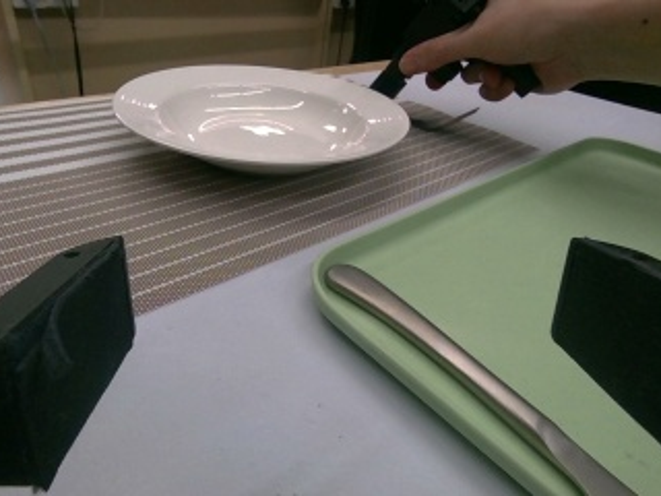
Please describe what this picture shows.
A white plate rests on a striped placemat beside a green tray holding a metal utensil, while a person's hand grips a black object near the plate and two dark gripper jaws appear at the edges.
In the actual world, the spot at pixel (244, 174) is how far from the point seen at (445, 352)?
roughly 18.6 cm
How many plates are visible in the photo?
One plate.
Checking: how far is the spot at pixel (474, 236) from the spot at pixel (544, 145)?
roughly 22.1 cm
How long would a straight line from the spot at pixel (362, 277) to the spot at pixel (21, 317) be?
roughly 16.5 cm
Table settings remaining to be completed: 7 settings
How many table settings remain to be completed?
There are 7 table settings remaining to be completed.
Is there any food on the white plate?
No, there is not.
